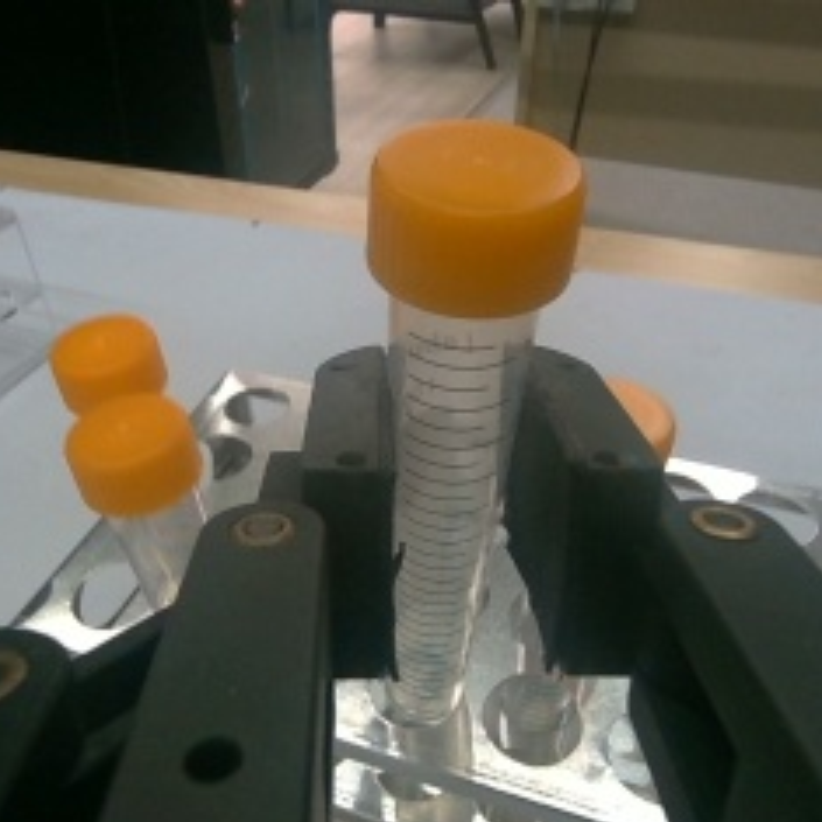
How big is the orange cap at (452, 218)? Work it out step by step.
Physical size ≈ 1.8 cm
Opposite edges: (369, 218), (582, 218)
Size in pixels = 582 − 369 = 213 px
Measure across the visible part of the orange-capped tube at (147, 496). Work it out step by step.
Physical size ≈ 1.8 cm
Opposite edges: (105, 518), (202, 469)
Size in pixels = √((202 − 105)² + (518 − 469)²) = 109 px
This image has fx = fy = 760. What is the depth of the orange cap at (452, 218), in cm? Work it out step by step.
Distance = focal length × physical size / size in pixels = 760 × 1.8 / 213 = 6.4 cm
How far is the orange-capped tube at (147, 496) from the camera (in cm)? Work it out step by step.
Distance = focal length × physical size / size in pixels = 760 × 1.8 / 109 = 12.6 cm
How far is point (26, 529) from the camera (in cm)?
28.3
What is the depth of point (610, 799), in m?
0.133
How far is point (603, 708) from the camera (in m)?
0.146
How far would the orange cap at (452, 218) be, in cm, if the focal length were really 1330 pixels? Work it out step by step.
Distance = focal length × physical size / size in pixels = 1330 × 1.8 / 213 = 11.2 cm
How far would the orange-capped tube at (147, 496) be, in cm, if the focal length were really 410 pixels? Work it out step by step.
Distance = focal length × physical size / size in pixels = 410 × 1.8 / 109 = 6.8 cm
